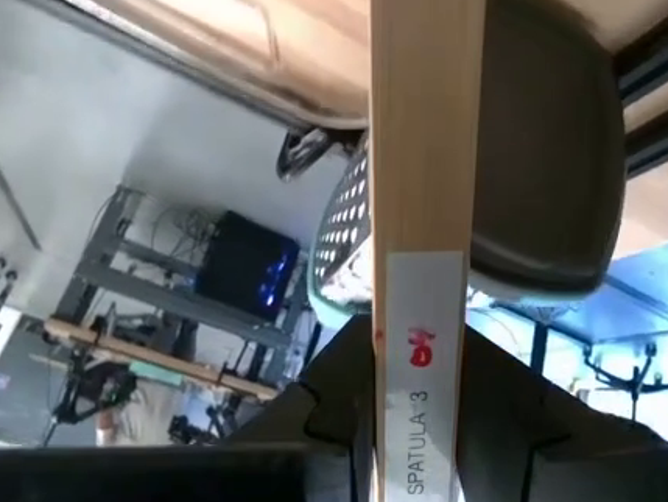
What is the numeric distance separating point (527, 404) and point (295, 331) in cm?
288.3

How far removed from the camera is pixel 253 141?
2083mm

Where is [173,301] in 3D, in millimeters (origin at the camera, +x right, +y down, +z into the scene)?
(-806, 257, 2627)

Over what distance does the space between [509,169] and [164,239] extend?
2.895 metres

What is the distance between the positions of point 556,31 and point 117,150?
8.359 feet

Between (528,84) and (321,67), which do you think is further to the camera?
(321,67)

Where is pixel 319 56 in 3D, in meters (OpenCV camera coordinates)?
(-0.008, -0.123, 0.323)

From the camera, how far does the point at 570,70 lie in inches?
8.98

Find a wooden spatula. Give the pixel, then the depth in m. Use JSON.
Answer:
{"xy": [419, 206], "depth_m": 0.072}

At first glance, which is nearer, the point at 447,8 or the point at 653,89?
the point at 447,8

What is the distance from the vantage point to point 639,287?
85.32 inches

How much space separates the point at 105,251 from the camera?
2751 mm

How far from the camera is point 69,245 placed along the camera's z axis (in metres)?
4.065

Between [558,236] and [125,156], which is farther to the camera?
[125,156]

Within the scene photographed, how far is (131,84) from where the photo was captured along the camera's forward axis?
1972 millimetres

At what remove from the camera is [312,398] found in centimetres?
6.9

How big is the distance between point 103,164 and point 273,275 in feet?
3.384

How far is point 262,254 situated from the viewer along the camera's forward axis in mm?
2729
